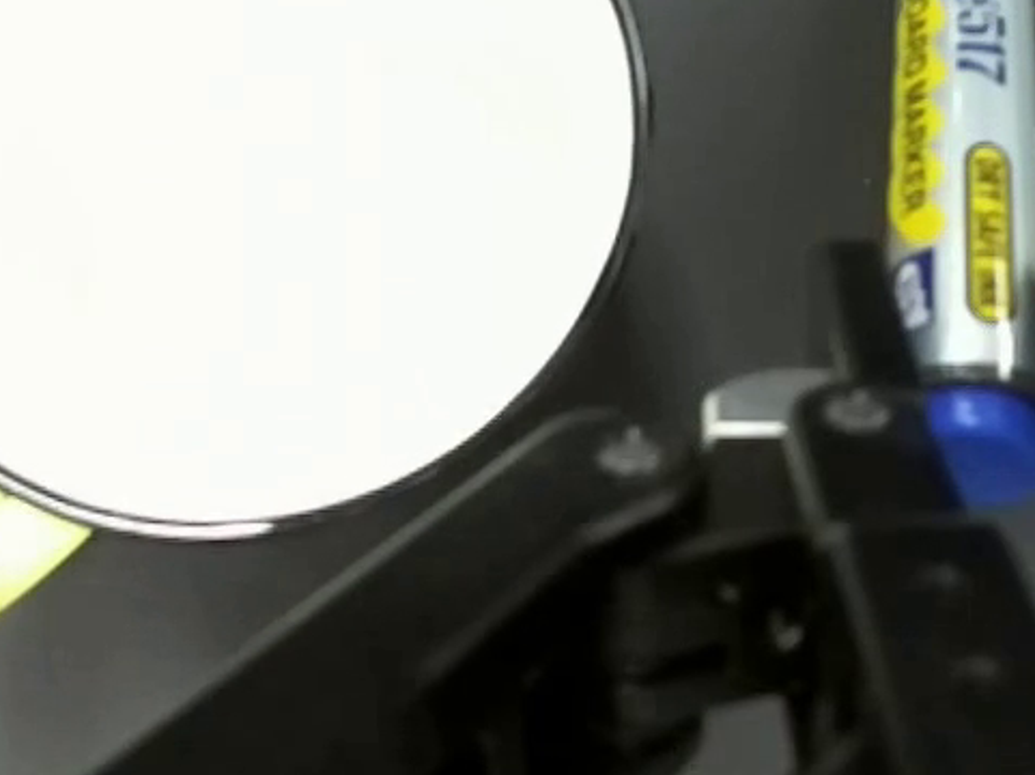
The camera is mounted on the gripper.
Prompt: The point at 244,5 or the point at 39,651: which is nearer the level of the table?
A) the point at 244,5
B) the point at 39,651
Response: B) the point at 39,651

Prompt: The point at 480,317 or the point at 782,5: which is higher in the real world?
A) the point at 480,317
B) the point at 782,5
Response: A) the point at 480,317

